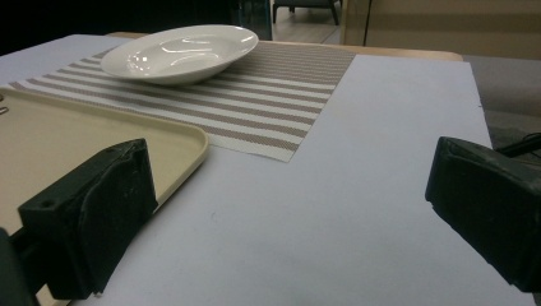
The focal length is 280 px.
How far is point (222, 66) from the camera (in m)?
0.340
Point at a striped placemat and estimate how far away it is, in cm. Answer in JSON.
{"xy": [274, 96], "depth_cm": 32.6}
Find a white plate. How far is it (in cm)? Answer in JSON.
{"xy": [181, 51], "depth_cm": 44.3}
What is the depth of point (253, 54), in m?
0.449
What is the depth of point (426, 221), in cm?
17.3
